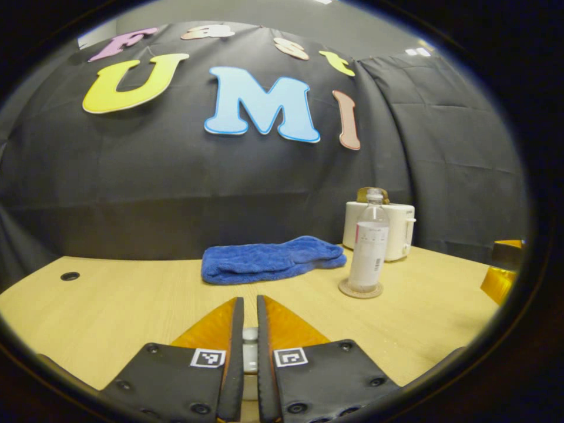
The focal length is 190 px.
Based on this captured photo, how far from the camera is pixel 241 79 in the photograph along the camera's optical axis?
1.526 feet

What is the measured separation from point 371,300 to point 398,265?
0.715 ft

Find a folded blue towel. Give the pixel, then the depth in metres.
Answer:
[271,261], 0.411 metres

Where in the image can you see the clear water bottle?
(368, 252)

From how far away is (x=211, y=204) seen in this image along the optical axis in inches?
18.16

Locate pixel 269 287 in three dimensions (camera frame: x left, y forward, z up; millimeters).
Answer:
(20, 348, -172)

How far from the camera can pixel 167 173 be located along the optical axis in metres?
0.400

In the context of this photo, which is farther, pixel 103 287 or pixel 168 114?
pixel 168 114

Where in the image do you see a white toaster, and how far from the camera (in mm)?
(397,226), 431 mm

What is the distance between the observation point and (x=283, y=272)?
0.398 metres

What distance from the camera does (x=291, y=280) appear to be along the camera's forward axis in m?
0.385

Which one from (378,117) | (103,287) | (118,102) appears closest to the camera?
(103,287)

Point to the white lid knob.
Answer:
[251,338]

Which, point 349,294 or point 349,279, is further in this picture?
point 349,279

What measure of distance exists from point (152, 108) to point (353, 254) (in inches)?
25.37

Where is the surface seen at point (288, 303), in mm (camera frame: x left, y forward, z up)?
(-18, 288, -178)

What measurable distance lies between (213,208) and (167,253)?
0.193 metres

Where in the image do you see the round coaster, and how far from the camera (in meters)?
(361, 294), 0.303 meters

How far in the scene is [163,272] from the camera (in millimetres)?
356

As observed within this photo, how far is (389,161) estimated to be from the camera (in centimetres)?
73.2

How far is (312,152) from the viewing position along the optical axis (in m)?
0.582

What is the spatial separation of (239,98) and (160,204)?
425 millimetres
